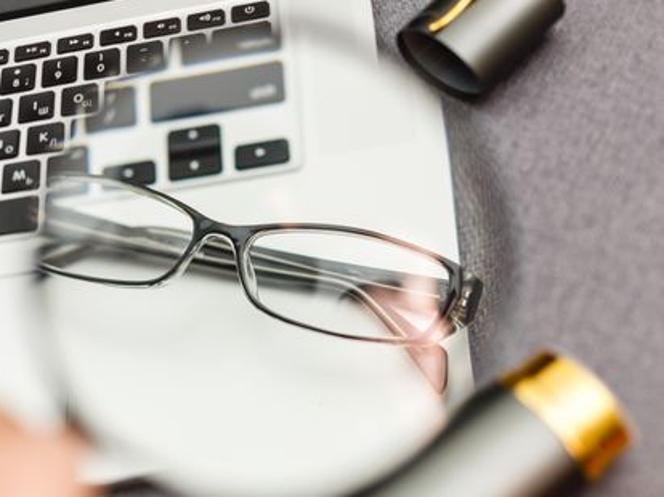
i need the depth for the eyeglasses seen at (259,262)
Use inches.
Answer:
Roughly 14.5 inches.
i need the depth for the black eyeglass frame seen at (251,234)
Use inches.
Answer:
Roughly 14.7 inches.
i need the depth for point (663,250)
Use inches.
Answer:
Roughly 13.0 inches.
i need the depth for the black keyboard key seen at (217,92)
Use inches.
Answer:
Roughly 15.6 inches.
i need the depth for point (485,438)
Use inches.
Answer:
Roughly 11.5 inches.
i need the depth for point (119,127)
Use inches.
Answer:
Roughly 15.6 inches.
